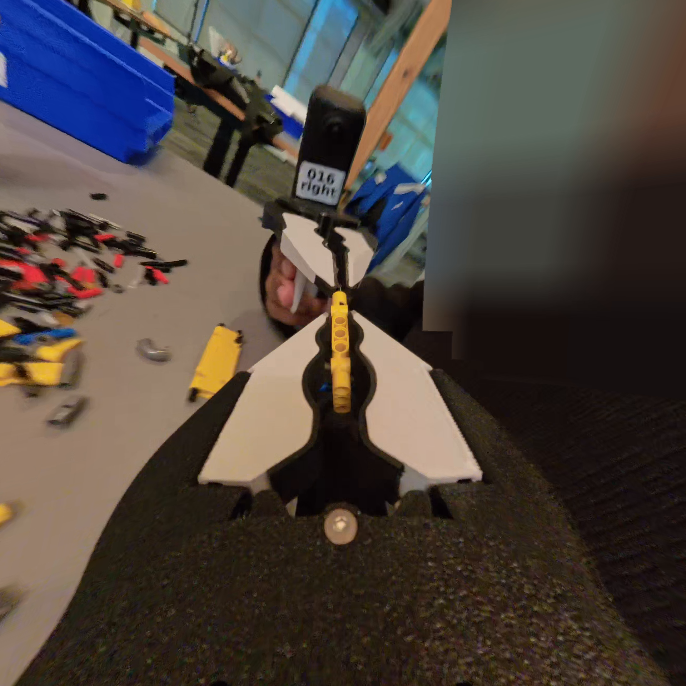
[INFO] measured depth of the yellow panel @ (217, 360) (centimetres): 21.8
[INFO] farther of the grey table @ (130, 427) and the yellow studless beam @ (339, 349): grey table
[INFO] the spot at pixel (65, 567) camera distance (centimetres): 10.9
[INFO] camera range to the grey elbow @ (152, 351) (centimetres): 19.2
[INFO] lens-to-spot at pixel (293, 162) distance (centimetres): 494.2
[INFO] the spot at pixel (379, 236) depth from viewpoint (centimetres): 202.2
[INFO] range the yellow studless beam @ (339, 349) to the grey elbow @ (152, 351) (centimetres): 14.3
